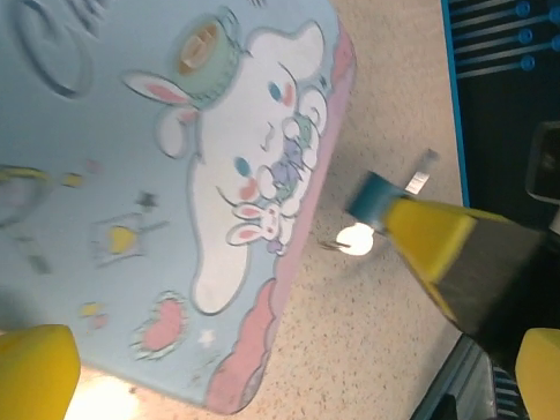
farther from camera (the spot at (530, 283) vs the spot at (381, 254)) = spot at (381, 254)
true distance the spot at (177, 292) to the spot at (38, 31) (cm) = 7
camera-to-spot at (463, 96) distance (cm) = 66
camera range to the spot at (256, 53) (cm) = 16
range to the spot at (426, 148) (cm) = 52
